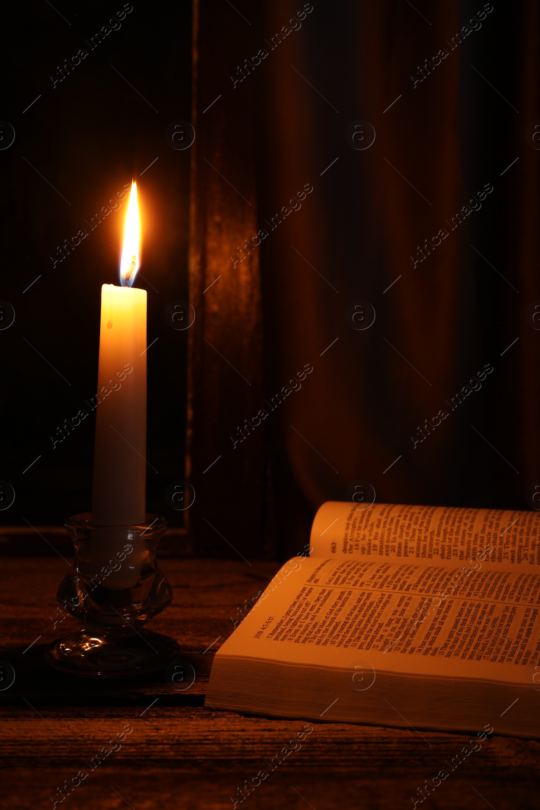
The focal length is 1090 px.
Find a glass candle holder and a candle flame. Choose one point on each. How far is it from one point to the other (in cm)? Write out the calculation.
Glass candle holder: at (113, 601), depth ≈ 41.9 cm
Candle flame: at (130, 241), depth ≈ 42.2 cm
Difference in the image plane ≈ 14.0 cm
Depth difference = 42.2 - 41.9 = 0.3 cm
Total distance = √(difference in the image plane² + depth difference²) = √(14.0² + 0.3²) = 14.0 cm
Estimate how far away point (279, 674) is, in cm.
39.9
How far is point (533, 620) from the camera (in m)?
0.430
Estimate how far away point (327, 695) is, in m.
0.393
